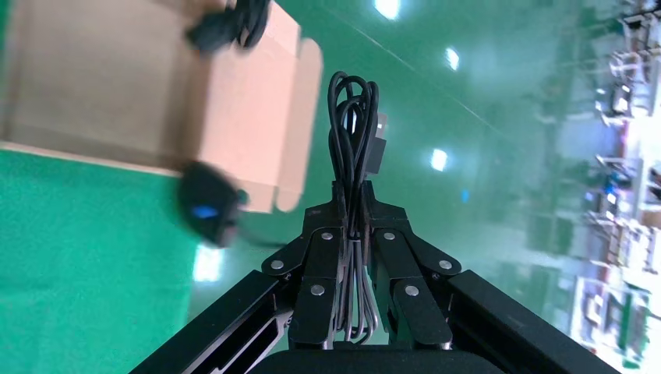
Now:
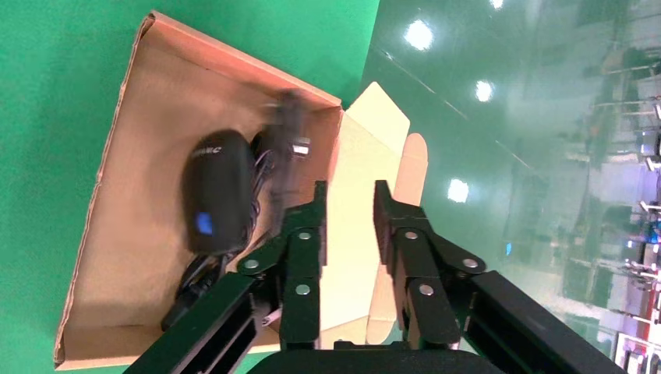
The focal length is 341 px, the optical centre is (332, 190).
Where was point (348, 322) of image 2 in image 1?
[254, 181]
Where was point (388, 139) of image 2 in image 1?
[281, 39]
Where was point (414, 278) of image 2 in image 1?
on the gripper
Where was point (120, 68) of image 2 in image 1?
out of view
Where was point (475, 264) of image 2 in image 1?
on the gripper
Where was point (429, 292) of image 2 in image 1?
on the gripper
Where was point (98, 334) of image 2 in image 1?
[41, 143]
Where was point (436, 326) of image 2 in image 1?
on the gripper
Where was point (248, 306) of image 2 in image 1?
on the gripper
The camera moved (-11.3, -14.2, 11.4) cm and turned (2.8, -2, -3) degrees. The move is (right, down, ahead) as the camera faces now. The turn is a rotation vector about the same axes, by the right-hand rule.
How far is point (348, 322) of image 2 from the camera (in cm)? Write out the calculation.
Same point in image 1: (254, 181)
Lens distortion: small
With the camera's turn undone = (254, 181) rotated by (-2.8, 2, 3) degrees = (267, 194)
Shift in y = 194 - 322 = -128 px
Pixels from centre = 194 - 190 = 4 px
Depth = (focal length · move down - pixels from centre · move ahead) / shift = (341 · (-14.2) - 4 · 11.4) / (-128) = (-4842.2 - 45.6) / (-128) = -4887.8 / (-128) = 38.2 cm
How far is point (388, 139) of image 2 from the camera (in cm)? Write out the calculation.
Same point in image 1: (281, 39)
Lens distortion: small
With the camera's turn undone = (281, 39) rotated by (-2.8, 2, 3) degrees = (301, 57)
Shift in x = 301 - 388 = -87 px
Pixels from centre = 301 - 332 = -31 px
Depth = (focal length · move right - pixels from centre · move ahead) / shift = (341 · (-11.3) - (-31) · 11.4) / (-87) = (-3853.3 - (-353.4)) / (-87) = -3499.9 / (-87) = 40.2 cm
